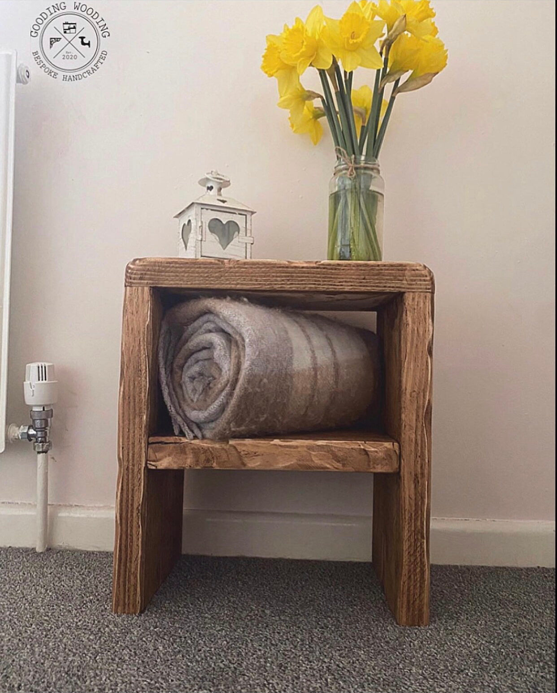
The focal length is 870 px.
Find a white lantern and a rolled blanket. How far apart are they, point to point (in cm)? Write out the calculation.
White lantern: pixel (215, 224), depth ≈ 112.3 cm
Rolled blanket: pixel (263, 370), depth ≈ 100.3 cm
Gap across the image ≈ 19.6 cm
Depth gap = 112.3 − 100.3 = 12.0 cm
Total distance = √(gap across the image² + depth gap²) = √(19.6² + 12.0²) = 23.0 cm
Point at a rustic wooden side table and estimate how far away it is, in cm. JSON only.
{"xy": [293, 452], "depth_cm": 101.8}
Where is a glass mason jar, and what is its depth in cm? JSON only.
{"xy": [356, 210], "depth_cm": 112.8}
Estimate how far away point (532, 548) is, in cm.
125.7
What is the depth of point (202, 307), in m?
1.04
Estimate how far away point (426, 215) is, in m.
1.28
